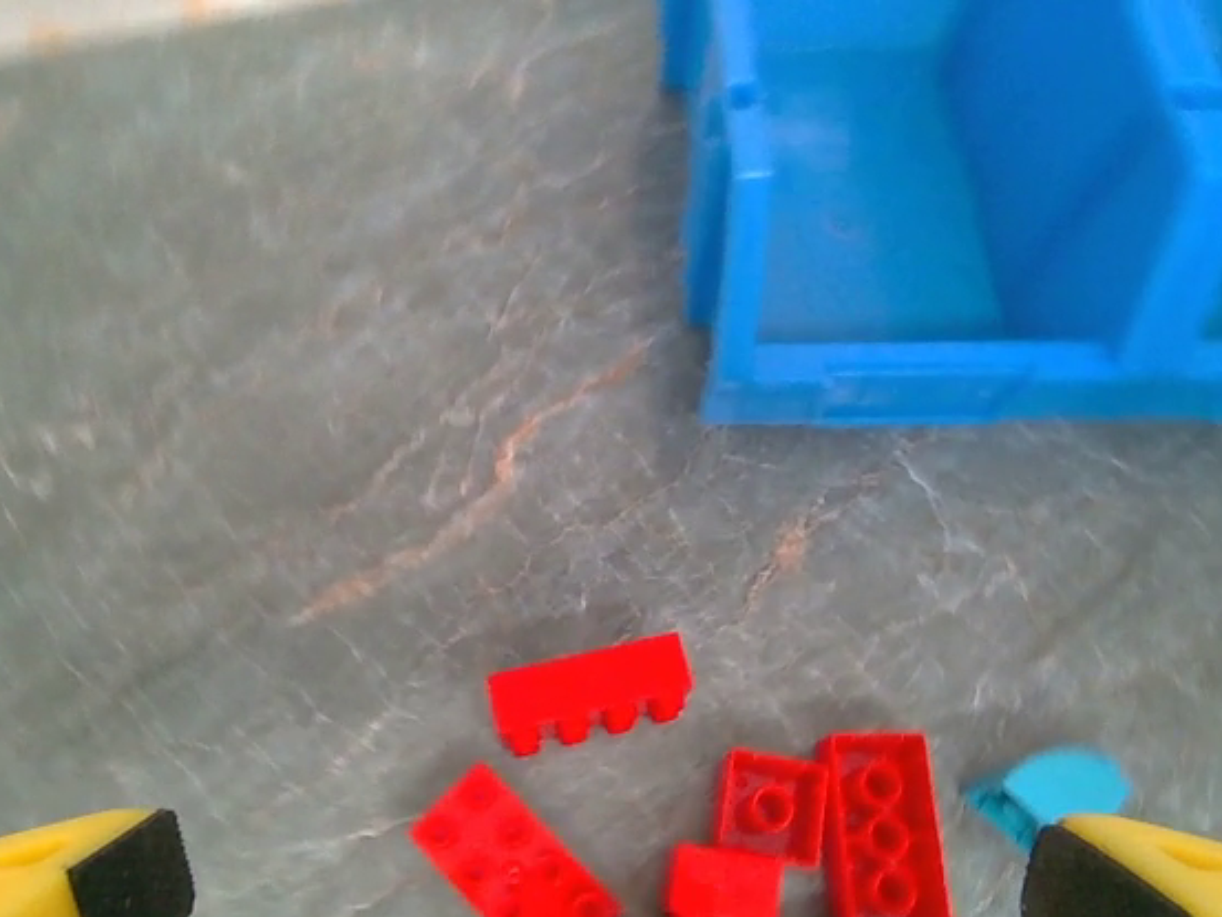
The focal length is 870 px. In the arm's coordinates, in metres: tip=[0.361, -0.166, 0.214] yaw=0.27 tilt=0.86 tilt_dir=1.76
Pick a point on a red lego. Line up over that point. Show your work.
Red lego: at (482, 838)
Spot straight below the gripper: (562, 887)
Gap right in the image ≈ -0.025 m
Gap up in the image ≈ 0.014 m
Image right, in the arm's axes = (cos(yaw), sin(yaw)) = (cos(0.27), sin(0.27)) = (0.964, 0.267)
Image up, in the arm's axes = (-sin(yaw), cos(yaw)) = (-0.267, 0.964)
Move = gap right × image right + gap up × image up = -0.025 × (0.964, 0.267) + 0.014 × (-0.267, 0.964) = (-0.028, 0.007) m
Goal = tip + move = (0.361, -0.166) + (-0.028, 0.007) = (0.333, -0.159) m
Distance to move = √((-0.028)² + 0.007²) = 0.029 m
Lined up before the move (within 0.02 m)? 0.029 ≥ 0.02, so no
